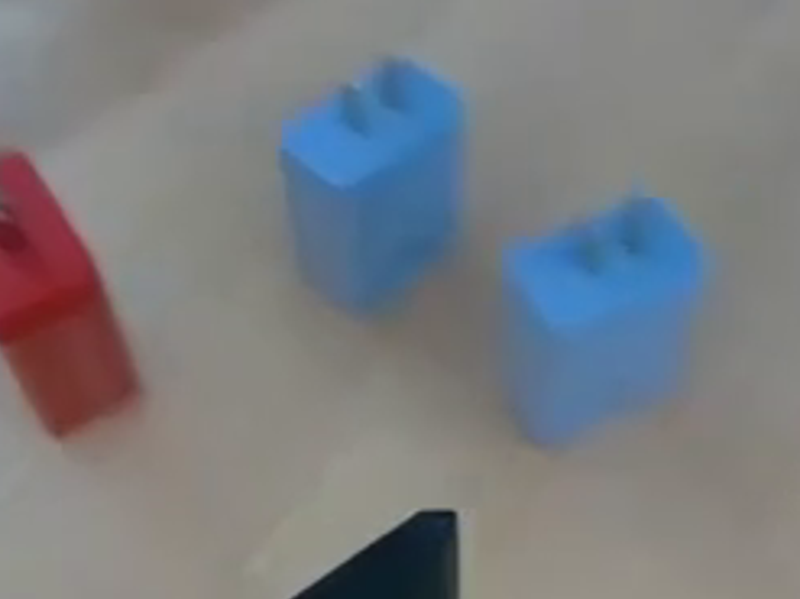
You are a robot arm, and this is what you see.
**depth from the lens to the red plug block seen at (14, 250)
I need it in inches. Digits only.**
9.3

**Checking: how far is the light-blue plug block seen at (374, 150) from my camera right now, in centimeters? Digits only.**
26.5

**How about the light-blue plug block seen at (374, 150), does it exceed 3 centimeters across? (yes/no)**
Yes

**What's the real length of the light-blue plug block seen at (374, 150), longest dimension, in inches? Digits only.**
2.7

